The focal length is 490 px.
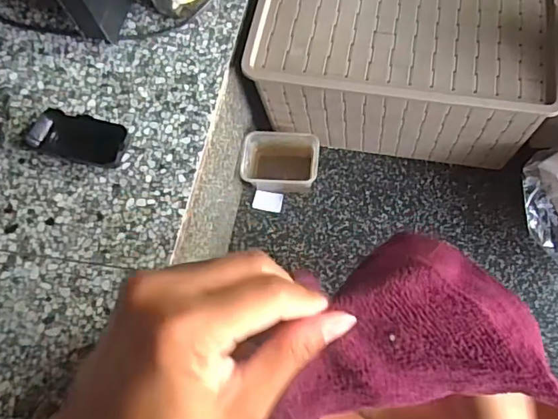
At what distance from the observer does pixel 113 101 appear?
0.615 m

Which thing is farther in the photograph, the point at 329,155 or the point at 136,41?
the point at 329,155

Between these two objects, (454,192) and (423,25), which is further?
(454,192)

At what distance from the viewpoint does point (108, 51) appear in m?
0.644

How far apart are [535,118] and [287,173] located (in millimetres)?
347

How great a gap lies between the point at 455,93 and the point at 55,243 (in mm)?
478

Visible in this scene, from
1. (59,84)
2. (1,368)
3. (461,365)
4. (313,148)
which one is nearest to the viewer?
(461,365)

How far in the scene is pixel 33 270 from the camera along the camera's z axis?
54.6 centimetres

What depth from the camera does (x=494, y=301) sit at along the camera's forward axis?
23.9 centimetres

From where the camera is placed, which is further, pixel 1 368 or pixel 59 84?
pixel 59 84

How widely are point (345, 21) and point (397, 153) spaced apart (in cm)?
20.5

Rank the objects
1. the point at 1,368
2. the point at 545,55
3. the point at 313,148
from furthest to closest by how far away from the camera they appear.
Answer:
1. the point at 313,148
2. the point at 545,55
3. the point at 1,368

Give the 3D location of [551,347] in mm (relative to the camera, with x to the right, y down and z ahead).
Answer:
(349, 176, 603)

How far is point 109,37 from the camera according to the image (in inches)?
24.35

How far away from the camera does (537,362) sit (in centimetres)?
23.1

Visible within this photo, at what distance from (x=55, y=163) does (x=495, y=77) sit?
527 millimetres

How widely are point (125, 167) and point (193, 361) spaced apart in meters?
0.418

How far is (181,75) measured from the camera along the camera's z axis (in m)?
0.619

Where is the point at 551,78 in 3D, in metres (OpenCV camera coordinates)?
(0.327, -0.157, 0.555)

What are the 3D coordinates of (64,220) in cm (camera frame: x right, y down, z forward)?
(-22.8, 1.1, 56.4)

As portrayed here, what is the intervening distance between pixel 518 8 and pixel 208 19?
40.5 cm

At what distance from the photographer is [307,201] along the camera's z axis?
0.722 meters

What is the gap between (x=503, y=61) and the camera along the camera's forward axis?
576 mm
